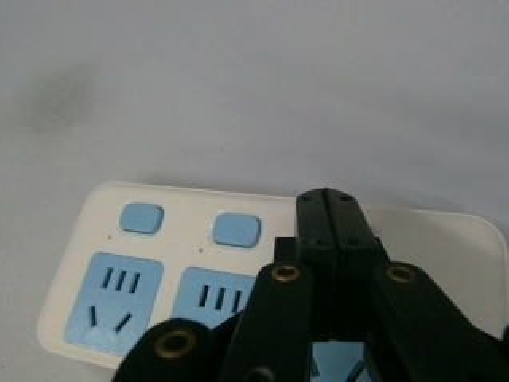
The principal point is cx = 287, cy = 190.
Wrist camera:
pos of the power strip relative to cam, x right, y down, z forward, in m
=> (-0.052, 0.028, 0.132)
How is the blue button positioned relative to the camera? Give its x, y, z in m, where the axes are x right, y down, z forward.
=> (-0.019, 0.015, 0.129)
